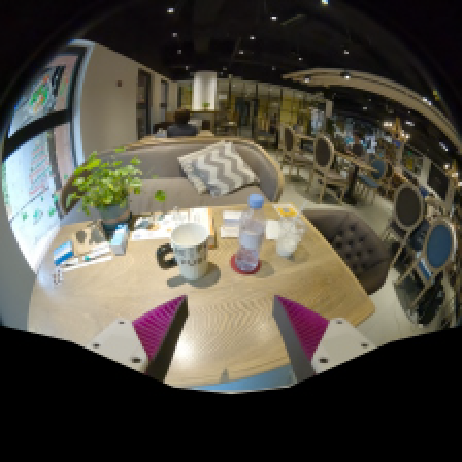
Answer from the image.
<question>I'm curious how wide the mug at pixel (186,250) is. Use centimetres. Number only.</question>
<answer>11.5</answer>
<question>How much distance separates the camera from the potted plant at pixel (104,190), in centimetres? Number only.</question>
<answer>45.9</answer>
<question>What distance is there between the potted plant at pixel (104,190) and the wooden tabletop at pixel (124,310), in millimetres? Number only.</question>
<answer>371</answer>
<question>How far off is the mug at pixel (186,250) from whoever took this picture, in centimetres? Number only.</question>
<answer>37.8</answer>
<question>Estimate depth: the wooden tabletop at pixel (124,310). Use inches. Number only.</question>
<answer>13.9</answer>
